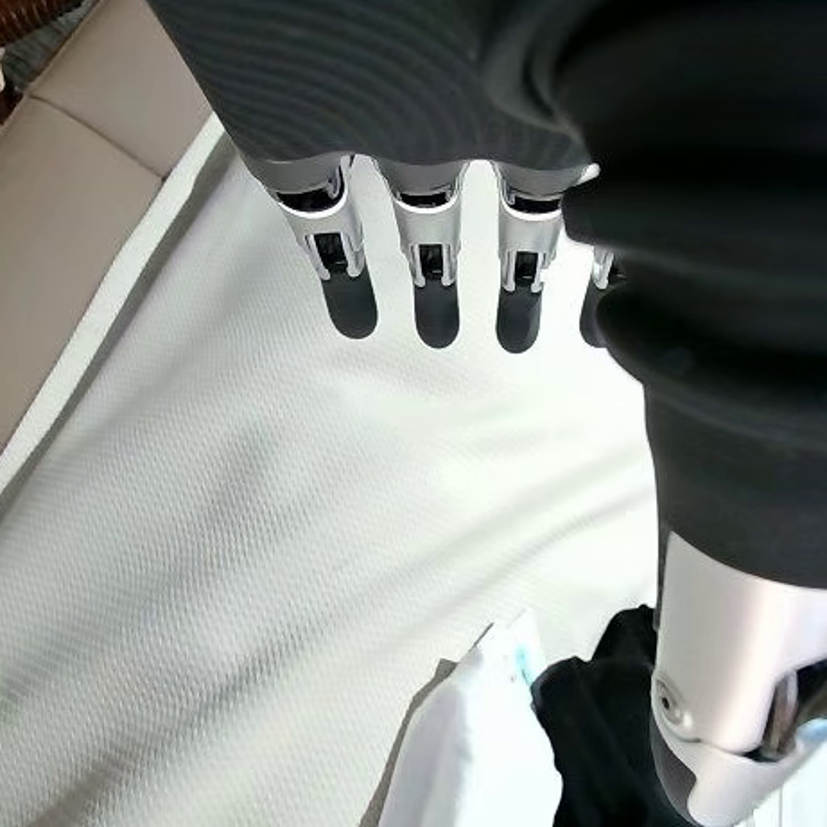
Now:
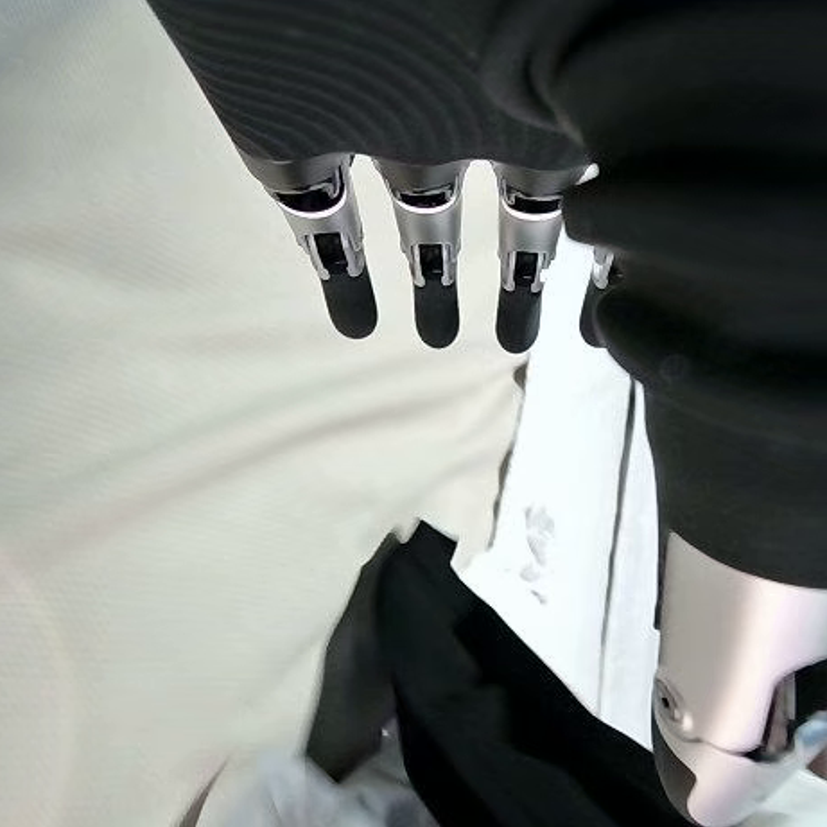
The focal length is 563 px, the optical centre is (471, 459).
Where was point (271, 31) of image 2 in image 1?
on the gripper
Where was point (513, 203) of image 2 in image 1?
on the gripper
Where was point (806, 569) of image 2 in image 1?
on the gripper
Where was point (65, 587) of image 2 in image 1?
[360, 694]
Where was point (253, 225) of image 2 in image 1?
hidden
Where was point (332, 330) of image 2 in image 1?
[562, 425]
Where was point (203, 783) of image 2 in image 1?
out of view
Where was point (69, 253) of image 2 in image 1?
[356, 365]
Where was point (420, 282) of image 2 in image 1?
on the gripper
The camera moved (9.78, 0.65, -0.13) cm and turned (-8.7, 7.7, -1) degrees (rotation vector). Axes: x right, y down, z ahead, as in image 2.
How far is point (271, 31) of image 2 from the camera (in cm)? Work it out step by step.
Match in image 1: it moves with the camera, so can't triangulate
Depth ≈ 6.4 cm
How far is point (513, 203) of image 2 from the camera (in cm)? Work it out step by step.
Match in image 1: it moves with the camera, so can't triangulate
Depth ≈ 13.4 cm
